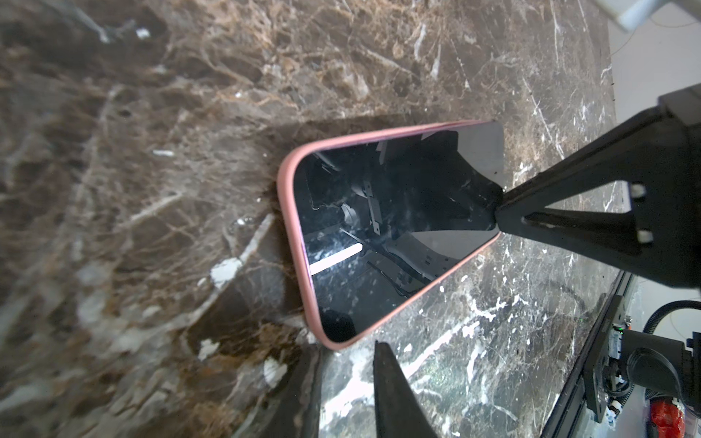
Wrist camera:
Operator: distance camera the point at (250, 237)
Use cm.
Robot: 8.6 centimeters.
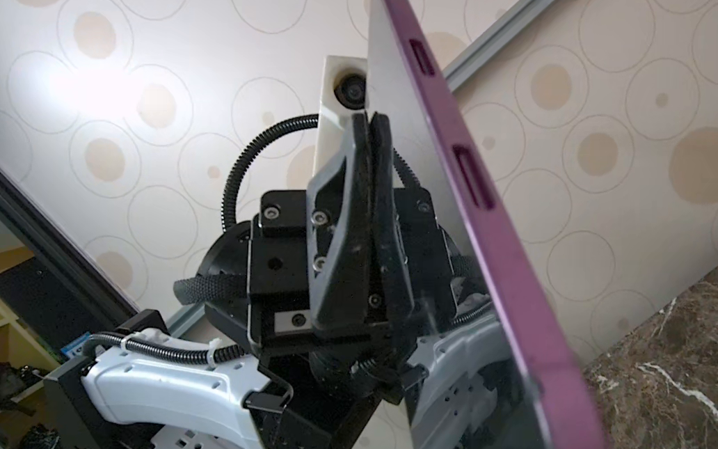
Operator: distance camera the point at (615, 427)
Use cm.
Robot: 47.5 centimeters.
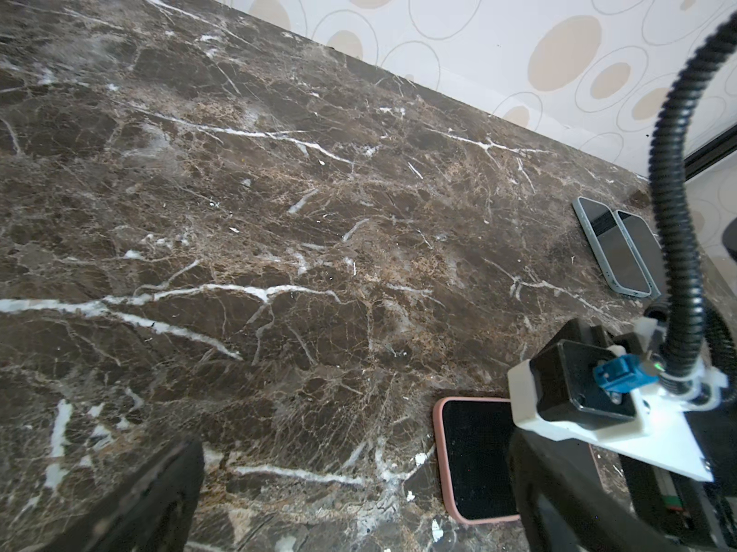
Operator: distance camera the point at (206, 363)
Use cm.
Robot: 19.4 centimeters.
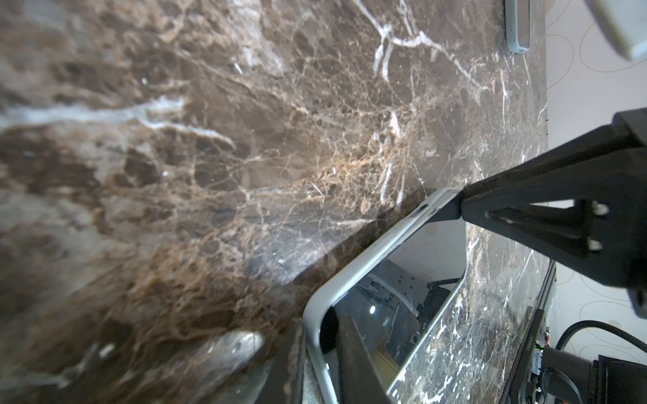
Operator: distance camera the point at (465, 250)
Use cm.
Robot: 19.4 centimeters.
